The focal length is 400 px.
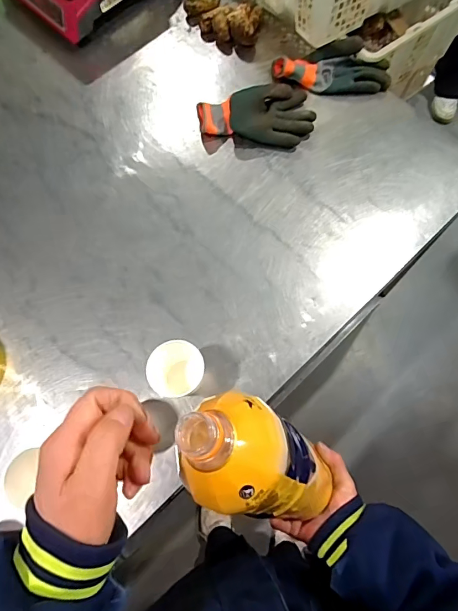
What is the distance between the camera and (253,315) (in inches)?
24.17

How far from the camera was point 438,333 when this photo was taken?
4.124 feet

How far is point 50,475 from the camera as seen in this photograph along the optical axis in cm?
23.4

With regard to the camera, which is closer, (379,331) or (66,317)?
(66,317)

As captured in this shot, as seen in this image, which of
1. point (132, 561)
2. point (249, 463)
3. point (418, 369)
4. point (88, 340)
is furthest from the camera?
point (418, 369)

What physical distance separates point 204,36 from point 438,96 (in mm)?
1076

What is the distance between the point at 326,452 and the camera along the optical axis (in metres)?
0.467

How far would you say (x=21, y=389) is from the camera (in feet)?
1.961

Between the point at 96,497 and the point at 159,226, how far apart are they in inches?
19.76

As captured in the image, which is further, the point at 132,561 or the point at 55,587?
the point at 132,561

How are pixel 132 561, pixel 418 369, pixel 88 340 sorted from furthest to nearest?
pixel 418 369, pixel 132 561, pixel 88 340

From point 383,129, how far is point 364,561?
0.657 meters

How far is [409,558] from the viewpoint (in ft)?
1.272

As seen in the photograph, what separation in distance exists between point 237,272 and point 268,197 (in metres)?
0.143

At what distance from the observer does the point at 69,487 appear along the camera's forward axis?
0.227 meters

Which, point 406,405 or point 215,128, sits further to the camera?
point 406,405

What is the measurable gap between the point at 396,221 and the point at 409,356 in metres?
0.765

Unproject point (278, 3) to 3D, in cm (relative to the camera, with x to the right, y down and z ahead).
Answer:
(9.1, -55.2, 73.3)

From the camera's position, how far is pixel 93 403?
0.861 ft

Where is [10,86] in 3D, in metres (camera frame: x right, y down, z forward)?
(-0.434, -0.436, 0.796)

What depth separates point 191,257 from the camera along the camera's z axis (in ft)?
2.124

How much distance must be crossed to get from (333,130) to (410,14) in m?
0.461

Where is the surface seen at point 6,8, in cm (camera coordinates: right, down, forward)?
(-47.8, -64.0, 86.2)
